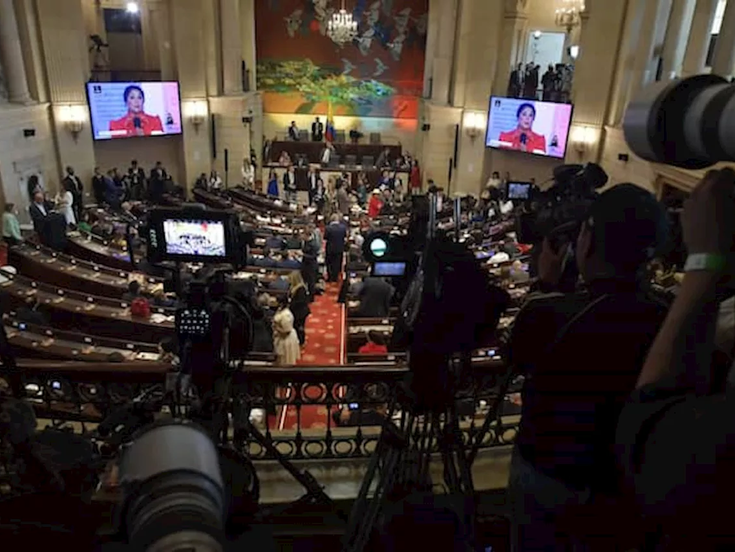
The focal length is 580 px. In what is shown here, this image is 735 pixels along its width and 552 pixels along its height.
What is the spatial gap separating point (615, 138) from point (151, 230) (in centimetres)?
1316

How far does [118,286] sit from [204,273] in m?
6.83

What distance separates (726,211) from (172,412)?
7.49 feet

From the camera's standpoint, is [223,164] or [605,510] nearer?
[605,510]

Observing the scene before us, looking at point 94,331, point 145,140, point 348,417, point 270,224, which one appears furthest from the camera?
point 145,140

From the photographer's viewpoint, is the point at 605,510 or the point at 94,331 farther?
the point at 94,331

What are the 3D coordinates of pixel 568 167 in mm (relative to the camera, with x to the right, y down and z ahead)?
(935, -502, 2654)

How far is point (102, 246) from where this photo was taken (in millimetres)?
10842

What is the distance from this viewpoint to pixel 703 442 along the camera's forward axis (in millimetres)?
771

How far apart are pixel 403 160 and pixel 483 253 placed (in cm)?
1176

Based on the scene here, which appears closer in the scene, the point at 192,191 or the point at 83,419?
the point at 83,419

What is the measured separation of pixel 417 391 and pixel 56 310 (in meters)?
6.82

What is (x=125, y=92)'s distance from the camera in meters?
15.3

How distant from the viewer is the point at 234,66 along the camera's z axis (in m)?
18.2

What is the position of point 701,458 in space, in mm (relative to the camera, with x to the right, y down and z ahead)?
(454, 248, 772)

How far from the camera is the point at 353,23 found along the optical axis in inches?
799

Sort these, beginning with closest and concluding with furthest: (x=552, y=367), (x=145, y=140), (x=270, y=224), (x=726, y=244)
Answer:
1. (x=726, y=244)
2. (x=552, y=367)
3. (x=270, y=224)
4. (x=145, y=140)

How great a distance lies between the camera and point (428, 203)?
2939mm

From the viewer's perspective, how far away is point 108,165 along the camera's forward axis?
16.5 meters

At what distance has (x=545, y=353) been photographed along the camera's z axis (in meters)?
1.68

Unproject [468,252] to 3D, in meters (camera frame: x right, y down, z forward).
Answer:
(0.38, -0.09, 2.13)

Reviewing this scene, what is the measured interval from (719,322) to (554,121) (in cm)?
1497

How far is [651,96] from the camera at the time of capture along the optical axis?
1160 mm
